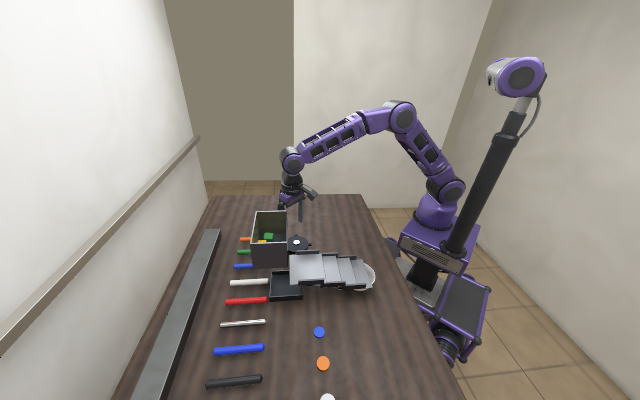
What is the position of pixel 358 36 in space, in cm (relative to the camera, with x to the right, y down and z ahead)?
(28.5, -121.0, 176.6)

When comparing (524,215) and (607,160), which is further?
(524,215)

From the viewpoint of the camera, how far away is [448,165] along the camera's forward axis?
0.831m

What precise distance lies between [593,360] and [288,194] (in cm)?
205.9

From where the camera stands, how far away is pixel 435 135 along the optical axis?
7.436 feet

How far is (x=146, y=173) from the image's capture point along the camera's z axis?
1435 millimetres

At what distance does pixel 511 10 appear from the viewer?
187.1 cm

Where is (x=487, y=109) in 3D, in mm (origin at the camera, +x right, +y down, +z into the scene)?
(1480, -800, 2108)

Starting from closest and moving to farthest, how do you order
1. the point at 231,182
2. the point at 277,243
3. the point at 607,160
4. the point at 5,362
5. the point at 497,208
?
the point at 277,243 → the point at 5,362 → the point at 607,160 → the point at 497,208 → the point at 231,182

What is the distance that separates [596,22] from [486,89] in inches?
29.97

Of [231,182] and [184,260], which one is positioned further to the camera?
[231,182]

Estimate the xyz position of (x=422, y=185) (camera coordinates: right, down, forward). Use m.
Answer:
(1.099, -0.155, 2.559)

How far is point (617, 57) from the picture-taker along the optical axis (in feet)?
4.193

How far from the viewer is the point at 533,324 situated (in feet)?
5.175

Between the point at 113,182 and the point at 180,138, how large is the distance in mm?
850

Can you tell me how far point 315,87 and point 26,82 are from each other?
1.553 meters

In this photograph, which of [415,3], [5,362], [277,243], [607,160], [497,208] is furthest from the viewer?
[497,208]

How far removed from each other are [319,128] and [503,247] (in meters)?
1.836

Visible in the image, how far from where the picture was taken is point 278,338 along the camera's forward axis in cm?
64.9

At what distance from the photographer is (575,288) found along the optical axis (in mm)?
1481

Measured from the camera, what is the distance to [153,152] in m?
1.514

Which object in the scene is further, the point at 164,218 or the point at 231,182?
the point at 231,182

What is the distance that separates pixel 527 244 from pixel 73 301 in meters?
2.646
